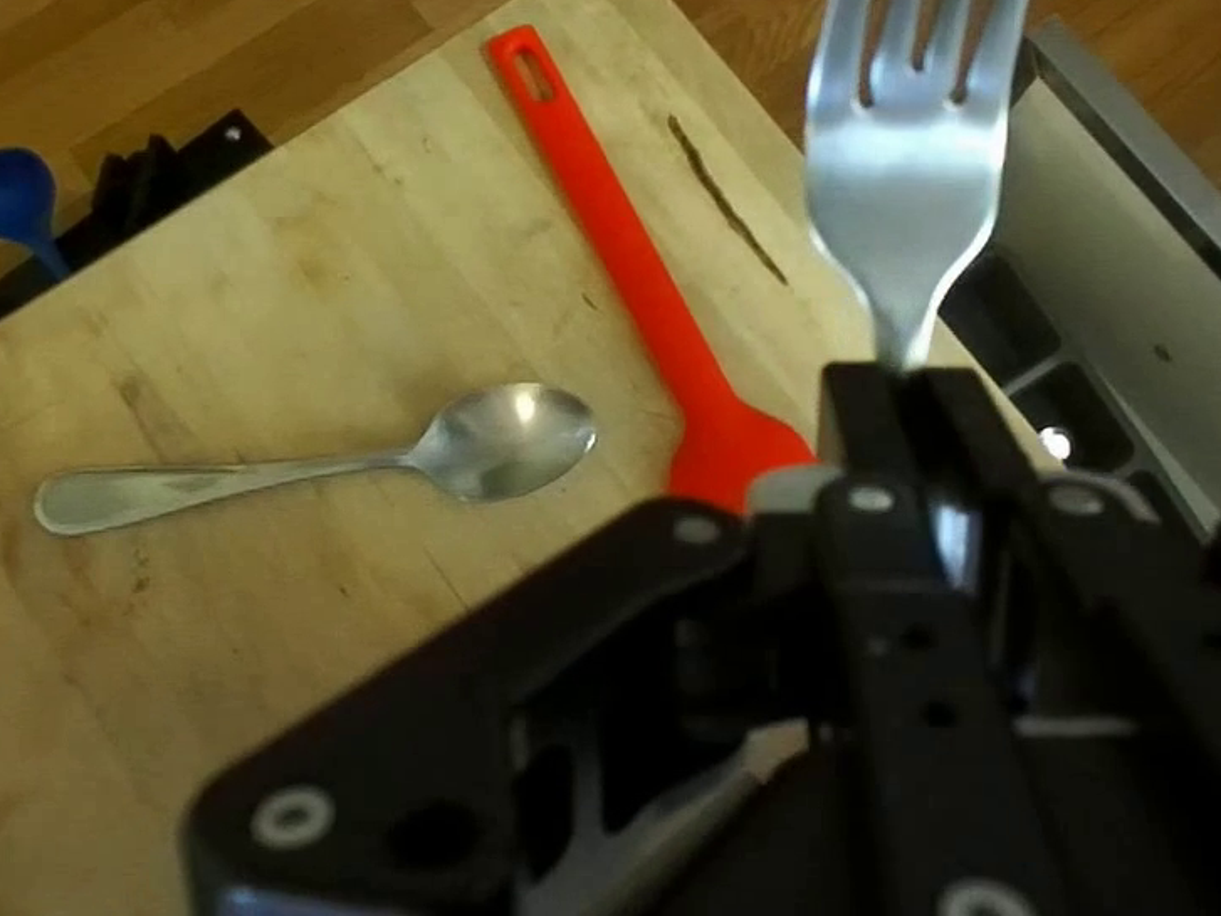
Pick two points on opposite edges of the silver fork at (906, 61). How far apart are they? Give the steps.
Physical span: about 2.8 cm
Edges: (817, 46), (1013, 80)
Span in pixels = sqrt((1013 - 817)^2 + (80 - 46)^2) = 199 px
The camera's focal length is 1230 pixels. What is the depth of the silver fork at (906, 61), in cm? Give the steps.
Distance = focal length * physical span / span in pixels = 1230 * 2.8 / 199 = 17.3 cm
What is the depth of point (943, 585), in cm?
10.6
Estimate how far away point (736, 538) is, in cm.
11.9
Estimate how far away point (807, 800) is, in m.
0.088
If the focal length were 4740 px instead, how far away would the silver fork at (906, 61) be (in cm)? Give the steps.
Distance = focal length * physical span / span in pixels = 4740 * 2.8 / 199 = 66.7 cm
